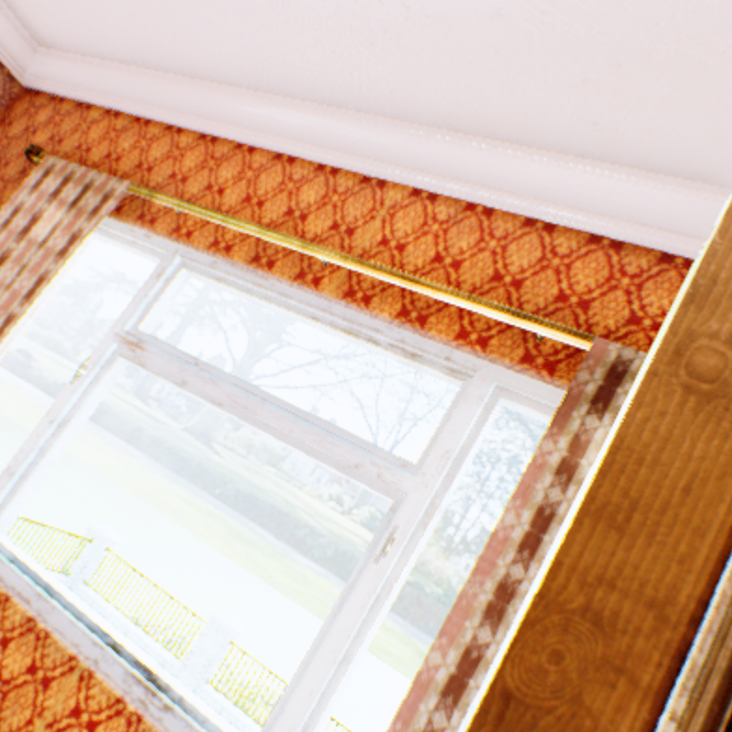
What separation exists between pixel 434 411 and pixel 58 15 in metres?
70.2

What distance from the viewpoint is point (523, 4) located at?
6.69ft

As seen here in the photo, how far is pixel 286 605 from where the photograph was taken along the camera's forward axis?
47354 millimetres

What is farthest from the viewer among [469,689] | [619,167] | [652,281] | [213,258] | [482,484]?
[482,484]

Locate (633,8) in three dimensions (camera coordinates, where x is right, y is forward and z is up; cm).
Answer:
(79, 185, 103)

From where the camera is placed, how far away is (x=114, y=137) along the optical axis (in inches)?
143

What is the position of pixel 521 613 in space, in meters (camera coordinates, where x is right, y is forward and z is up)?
(0.21, 0.76, -0.33)

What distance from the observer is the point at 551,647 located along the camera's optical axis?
2.38 feet

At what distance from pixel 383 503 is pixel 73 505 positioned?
139 feet

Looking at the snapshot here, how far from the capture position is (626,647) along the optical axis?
2.34ft

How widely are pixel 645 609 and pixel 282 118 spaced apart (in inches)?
116

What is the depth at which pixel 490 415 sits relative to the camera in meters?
2.22

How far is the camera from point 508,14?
209cm

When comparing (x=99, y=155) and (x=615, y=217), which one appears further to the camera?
(x=99, y=155)

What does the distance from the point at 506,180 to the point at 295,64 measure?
3.74ft

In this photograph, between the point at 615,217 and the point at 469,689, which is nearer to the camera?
the point at 469,689

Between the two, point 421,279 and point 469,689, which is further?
point 421,279

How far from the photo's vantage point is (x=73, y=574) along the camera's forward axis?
18562 millimetres

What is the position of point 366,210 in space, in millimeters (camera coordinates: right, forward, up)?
(9, 2773, 683)

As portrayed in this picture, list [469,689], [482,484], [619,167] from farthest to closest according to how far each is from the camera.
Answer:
[482,484], [619,167], [469,689]

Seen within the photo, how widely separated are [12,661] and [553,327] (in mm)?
2357

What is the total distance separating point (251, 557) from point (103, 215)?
2862 inches

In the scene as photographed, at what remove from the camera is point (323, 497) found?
238ft
